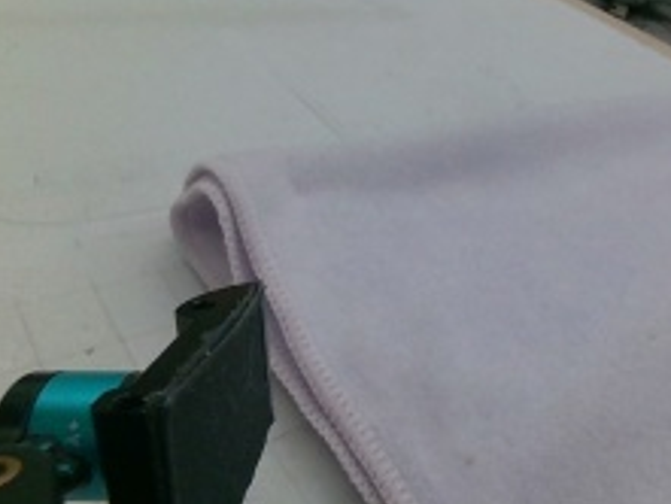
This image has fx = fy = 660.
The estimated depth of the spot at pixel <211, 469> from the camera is 78 millimeters.
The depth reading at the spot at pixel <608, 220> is 255 millimeters.
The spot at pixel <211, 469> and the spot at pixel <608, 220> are 220 millimeters apart.
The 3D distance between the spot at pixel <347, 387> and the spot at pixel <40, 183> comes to 138 millimeters.
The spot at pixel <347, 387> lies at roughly 165 millimeters from the camera.
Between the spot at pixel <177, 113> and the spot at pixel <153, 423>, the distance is 242 millimeters.
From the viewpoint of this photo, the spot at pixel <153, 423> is 68 millimeters away.
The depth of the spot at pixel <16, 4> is 357 millimeters.
